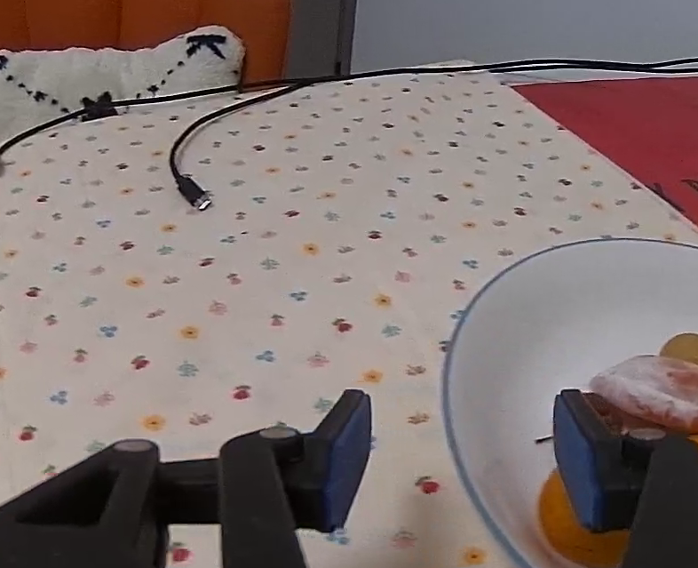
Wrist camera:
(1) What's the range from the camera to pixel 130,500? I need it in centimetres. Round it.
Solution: 9cm
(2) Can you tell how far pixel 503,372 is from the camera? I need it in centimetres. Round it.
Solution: 24cm
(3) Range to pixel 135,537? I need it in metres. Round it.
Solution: 0.08m
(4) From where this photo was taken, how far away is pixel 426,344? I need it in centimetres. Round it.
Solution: 29cm
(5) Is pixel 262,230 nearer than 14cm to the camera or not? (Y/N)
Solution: N
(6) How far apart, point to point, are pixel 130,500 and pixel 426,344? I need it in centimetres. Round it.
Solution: 21cm
